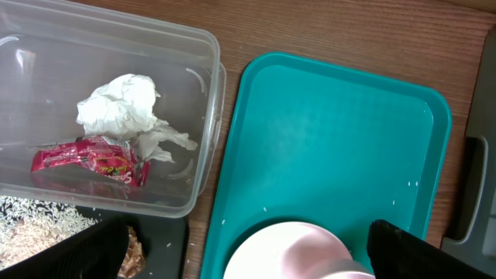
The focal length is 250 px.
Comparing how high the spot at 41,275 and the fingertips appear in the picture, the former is lower.
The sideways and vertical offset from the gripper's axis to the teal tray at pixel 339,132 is 13.0 cm to the right and 7.5 cm down.
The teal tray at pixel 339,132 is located 29.6 cm from the end effector's fingertips.
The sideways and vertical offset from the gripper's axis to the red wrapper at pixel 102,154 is 16.6 cm to the left and 6.9 cm down.
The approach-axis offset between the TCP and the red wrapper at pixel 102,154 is 17.9 cm.
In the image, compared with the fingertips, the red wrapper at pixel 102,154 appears higher.
